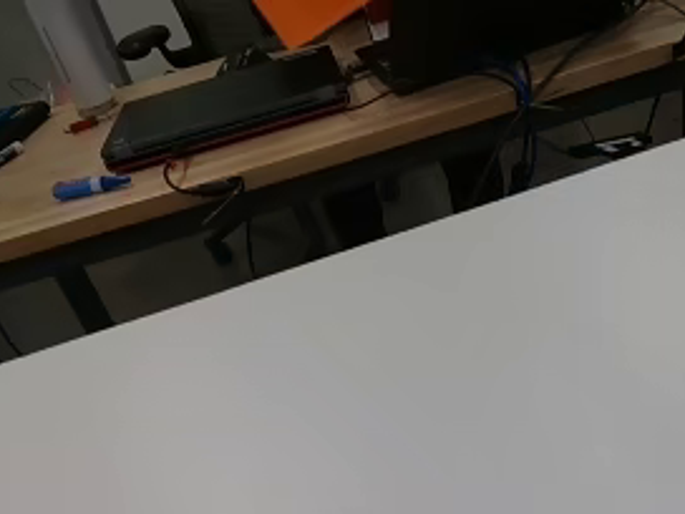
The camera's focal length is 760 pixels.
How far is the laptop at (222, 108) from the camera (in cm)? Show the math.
Physical span ≈ 35.9 cm
Opposite edges: (104, 143), (341, 75)
Span in pixels = √((341 - 104)² + (143 - 75)²) = 247 px
Depth = focal length · physical span / span in pixels = 760 · 35.9 / 247 = 110.5 cm
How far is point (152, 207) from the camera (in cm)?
101.9
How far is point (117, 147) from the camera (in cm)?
109.8
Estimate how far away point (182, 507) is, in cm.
38.9
